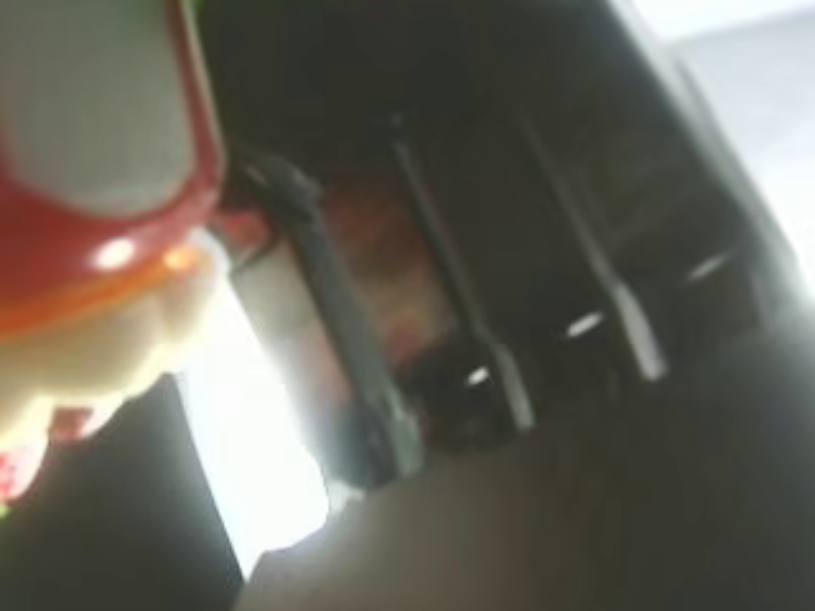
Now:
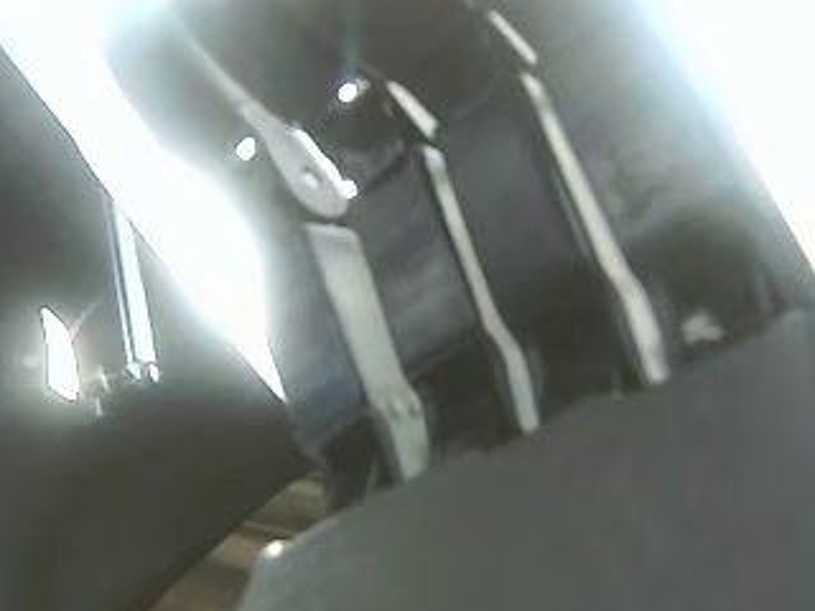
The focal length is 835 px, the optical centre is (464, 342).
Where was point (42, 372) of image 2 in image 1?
out of view
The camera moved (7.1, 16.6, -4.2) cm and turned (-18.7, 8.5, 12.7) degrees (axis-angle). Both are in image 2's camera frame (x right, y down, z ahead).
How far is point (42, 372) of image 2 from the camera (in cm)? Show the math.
Match in image 1: out of view, so can't triangulate
Depth by eye: about 62.0 cm
